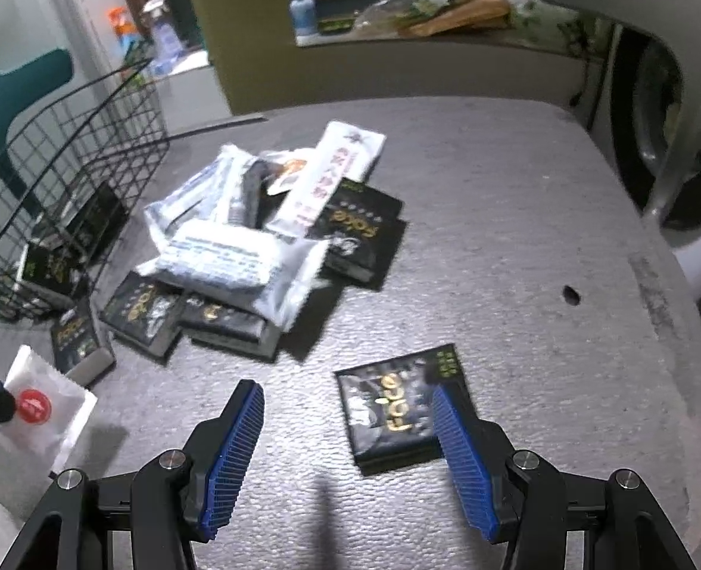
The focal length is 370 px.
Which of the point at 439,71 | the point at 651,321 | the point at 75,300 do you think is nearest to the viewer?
the point at 651,321

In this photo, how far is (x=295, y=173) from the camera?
0.925 feet

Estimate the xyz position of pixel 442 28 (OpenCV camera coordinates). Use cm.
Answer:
(21.9, -61.0, 69.8)

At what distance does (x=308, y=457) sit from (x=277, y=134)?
312 mm

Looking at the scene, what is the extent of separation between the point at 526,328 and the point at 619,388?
71 mm

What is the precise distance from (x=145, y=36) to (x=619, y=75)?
126.2cm

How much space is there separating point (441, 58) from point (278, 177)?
2.275 ft

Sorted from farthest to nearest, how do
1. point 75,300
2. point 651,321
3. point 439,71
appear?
point 439,71 → point 75,300 → point 651,321

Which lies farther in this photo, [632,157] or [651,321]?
[632,157]

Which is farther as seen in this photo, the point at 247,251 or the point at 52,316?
the point at 52,316

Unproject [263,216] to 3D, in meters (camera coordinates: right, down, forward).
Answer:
(-0.069, -0.055, 0.283)

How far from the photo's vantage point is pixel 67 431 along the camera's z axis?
13.7 centimetres

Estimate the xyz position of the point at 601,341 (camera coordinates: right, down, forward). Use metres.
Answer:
(0.155, 0.034, 0.186)

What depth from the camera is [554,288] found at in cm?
21.2

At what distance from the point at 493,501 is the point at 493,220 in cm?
22.2

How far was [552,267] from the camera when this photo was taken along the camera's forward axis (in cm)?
22.1

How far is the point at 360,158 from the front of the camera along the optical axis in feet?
0.960

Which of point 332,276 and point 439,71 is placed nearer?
point 332,276

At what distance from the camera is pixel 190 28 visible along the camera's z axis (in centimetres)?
82.7

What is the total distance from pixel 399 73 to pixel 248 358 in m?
0.815

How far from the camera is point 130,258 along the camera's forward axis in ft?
0.928

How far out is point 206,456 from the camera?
7.5 cm

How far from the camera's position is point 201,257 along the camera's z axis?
0.203m
